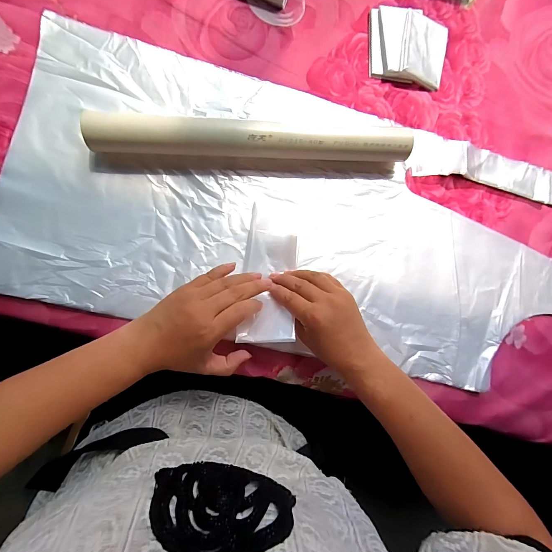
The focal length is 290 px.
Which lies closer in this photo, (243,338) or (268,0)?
(243,338)

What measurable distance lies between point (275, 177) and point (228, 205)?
6.6cm

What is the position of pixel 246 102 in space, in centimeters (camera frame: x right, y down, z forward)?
(-3.5, -20.7, 34.0)

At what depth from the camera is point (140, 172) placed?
1.071 feet

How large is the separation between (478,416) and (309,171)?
375mm

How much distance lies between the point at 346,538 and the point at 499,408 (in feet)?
0.877

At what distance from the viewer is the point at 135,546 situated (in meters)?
0.174

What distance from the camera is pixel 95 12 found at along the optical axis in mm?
322

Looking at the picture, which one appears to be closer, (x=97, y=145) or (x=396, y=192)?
(x=97, y=145)

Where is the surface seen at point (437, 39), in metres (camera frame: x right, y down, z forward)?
(0.207, -0.304, 0.365)

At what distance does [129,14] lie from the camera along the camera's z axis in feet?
1.066

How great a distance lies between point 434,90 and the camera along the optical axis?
1.226 ft

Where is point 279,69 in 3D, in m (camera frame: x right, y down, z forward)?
(0.004, -0.253, 0.348)

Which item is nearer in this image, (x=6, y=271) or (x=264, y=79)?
(x=6, y=271)

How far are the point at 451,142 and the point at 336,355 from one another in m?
0.310

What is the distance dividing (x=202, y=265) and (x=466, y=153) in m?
0.356

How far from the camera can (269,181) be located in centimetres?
34.8

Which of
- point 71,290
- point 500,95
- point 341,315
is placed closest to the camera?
point 341,315

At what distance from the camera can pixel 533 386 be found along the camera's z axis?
15.06 inches

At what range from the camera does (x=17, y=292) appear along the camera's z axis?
30.6 centimetres

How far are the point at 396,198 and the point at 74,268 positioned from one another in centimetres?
38.7

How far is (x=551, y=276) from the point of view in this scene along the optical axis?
0.385m

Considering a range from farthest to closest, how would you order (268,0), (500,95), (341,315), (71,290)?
(500,95), (268,0), (71,290), (341,315)
